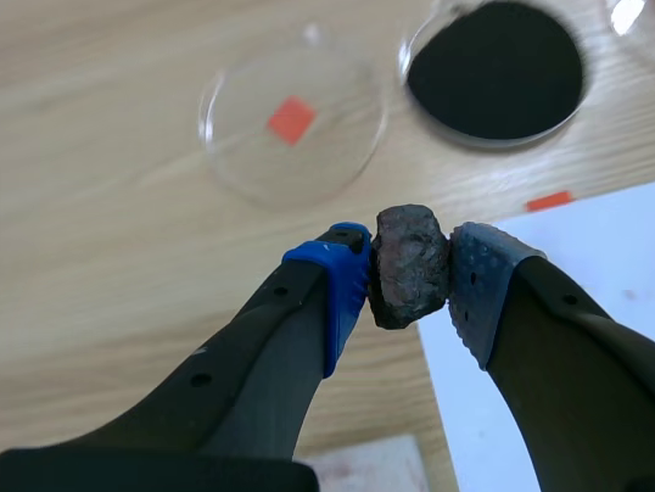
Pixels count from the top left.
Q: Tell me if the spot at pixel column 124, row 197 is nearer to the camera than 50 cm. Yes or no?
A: Yes.
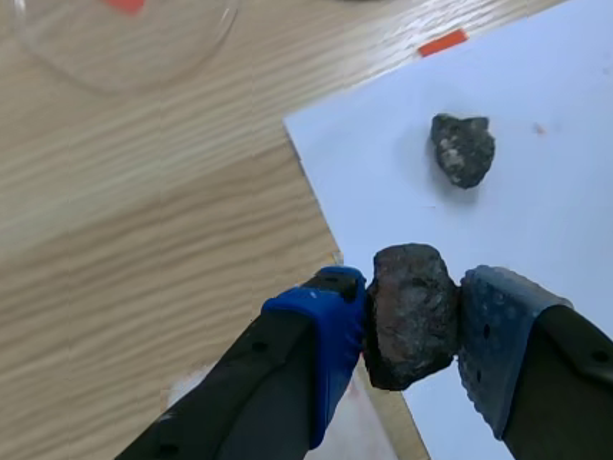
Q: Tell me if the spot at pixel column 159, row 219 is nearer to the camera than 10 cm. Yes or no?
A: No.
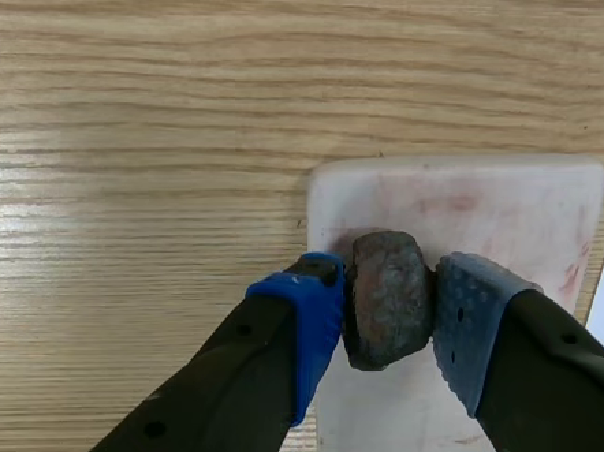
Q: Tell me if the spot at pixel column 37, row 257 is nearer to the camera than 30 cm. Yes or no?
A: Yes.
